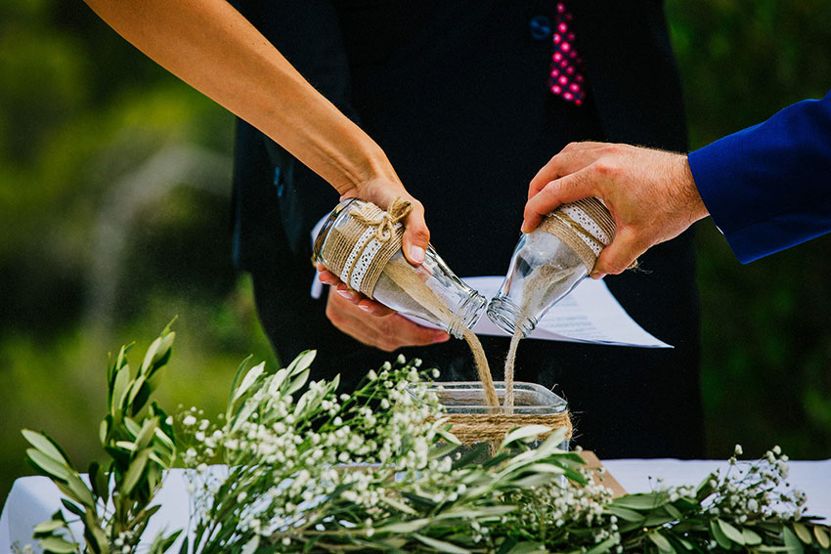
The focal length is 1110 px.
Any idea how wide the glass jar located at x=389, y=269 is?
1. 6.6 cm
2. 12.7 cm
1
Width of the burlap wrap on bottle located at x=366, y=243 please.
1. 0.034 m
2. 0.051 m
2
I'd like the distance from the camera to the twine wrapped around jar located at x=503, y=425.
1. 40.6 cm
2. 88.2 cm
2
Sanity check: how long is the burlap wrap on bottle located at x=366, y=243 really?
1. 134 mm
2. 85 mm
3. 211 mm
2
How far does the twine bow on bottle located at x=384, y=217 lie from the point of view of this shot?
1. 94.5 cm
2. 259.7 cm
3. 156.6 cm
1
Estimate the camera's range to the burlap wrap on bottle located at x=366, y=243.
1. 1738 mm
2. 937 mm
2
